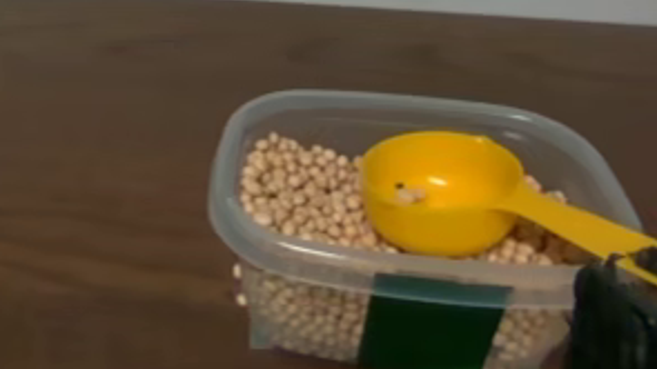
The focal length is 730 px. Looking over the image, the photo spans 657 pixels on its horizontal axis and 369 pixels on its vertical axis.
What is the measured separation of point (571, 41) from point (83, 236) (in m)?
0.39

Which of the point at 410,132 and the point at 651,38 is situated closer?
the point at 410,132

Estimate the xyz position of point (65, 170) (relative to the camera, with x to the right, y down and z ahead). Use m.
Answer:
(-0.146, -0.007, 0.388)

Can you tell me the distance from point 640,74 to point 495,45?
93 millimetres

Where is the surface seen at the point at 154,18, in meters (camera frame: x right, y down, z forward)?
(-0.136, -0.130, 0.546)

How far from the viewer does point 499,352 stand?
0.29 meters

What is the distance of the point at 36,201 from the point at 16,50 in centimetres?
17.9

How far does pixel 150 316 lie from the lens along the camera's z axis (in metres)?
0.31

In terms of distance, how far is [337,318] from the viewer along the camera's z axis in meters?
0.28

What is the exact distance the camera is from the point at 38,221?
0.35m

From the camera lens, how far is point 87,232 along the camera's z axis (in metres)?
0.35

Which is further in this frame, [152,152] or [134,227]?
[152,152]

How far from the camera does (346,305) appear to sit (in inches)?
10.78

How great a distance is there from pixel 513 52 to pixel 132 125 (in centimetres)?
28.0

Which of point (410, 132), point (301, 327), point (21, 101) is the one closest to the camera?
point (301, 327)

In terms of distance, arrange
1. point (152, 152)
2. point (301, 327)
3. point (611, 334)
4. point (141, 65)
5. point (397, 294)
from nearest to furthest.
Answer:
point (611, 334) < point (397, 294) < point (301, 327) < point (152, 152) < point (141, 65)

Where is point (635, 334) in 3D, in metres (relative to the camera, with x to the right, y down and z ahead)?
(0.034, 0.017, 0.092)

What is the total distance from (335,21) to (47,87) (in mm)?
230

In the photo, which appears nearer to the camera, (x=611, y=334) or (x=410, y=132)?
(x=611, y=334)

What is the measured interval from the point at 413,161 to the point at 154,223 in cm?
13.0

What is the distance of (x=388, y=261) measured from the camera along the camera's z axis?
0.857 ft

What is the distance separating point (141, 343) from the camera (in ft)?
1.00

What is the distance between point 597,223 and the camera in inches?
11.32
